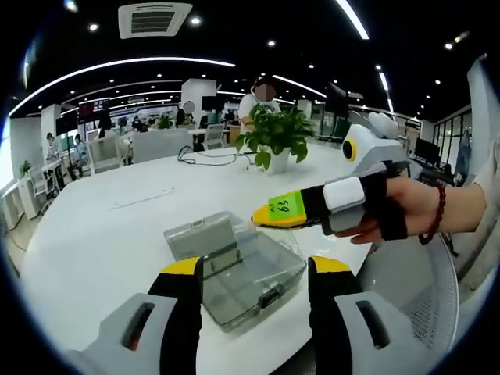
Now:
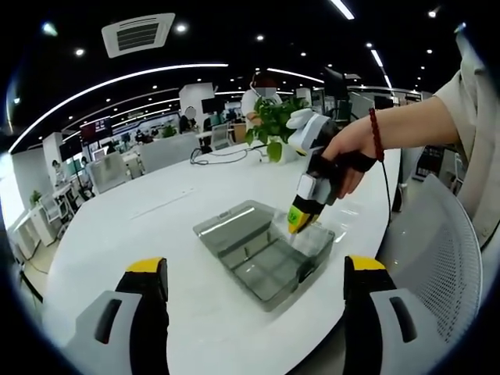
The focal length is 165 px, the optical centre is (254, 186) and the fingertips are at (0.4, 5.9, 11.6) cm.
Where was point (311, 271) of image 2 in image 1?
[275, 298]
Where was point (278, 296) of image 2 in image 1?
[238, 319]
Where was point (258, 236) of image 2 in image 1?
[226, 252]
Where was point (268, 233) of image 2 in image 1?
[238, 250]
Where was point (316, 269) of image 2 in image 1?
[281, 296]
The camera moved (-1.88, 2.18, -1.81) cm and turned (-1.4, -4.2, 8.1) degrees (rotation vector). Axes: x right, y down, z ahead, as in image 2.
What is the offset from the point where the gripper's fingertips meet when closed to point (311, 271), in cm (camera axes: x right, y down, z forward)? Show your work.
Match in image 1: (275, 298)
Lens distortion: too large to triangulate
Depth by eye ≈ 21.7 cm
Right of the camera ≈ 8.7 cm
Down from the camera ≈ 12.9 cm
From the fingertips = (right, down, depth) - fingertips = (8.7, 12.9, 21.7) - (0.4, 5.9, 11.6) = (8.3, 7.0, 10.1) cm
Would the fingertips close on that exact spot? no
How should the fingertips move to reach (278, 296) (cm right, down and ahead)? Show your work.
Match in image 1: (238, 319)
Lens distortion: too large to triangulate
Depth by eye ≈ 17.0 cm
Right of the camera ≈ 3.0 cm
Down from the camera ≈ 13.6 cm
From the fingertips = (right, down, depth) - fingertips = (3.0, 13.6, 17.0) - (0.4, 5.9, 11.6) = (2.6, 7.7, 5.4) cm
Would the fingertips close on that exact spot? no
